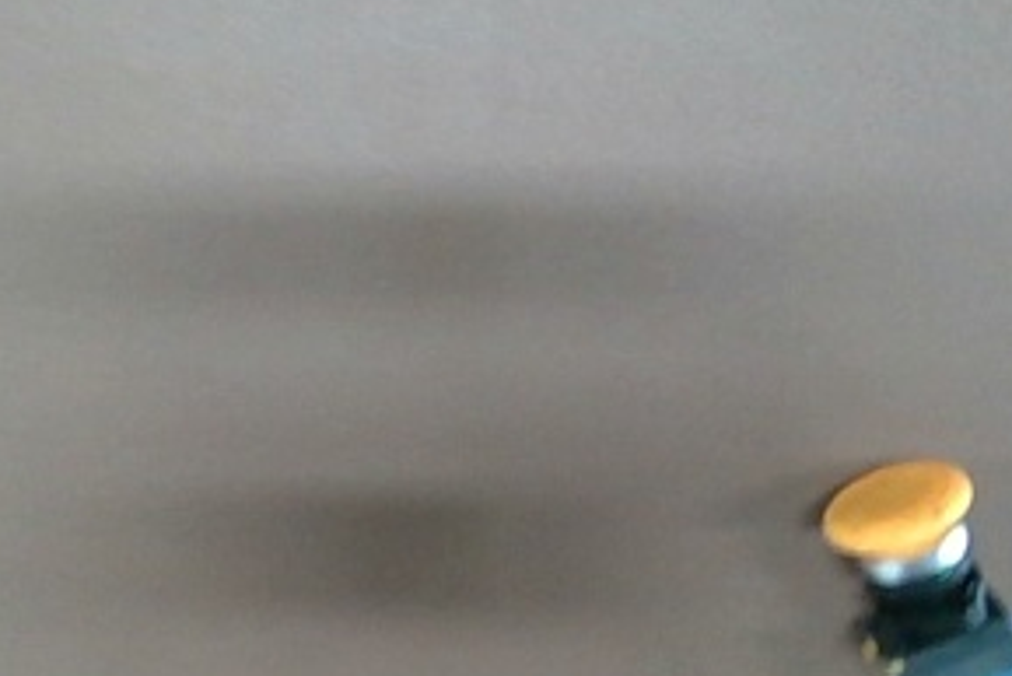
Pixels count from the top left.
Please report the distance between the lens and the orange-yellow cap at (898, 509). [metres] Estimated at 0.356 m.
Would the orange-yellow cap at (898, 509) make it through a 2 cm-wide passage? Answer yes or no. No.
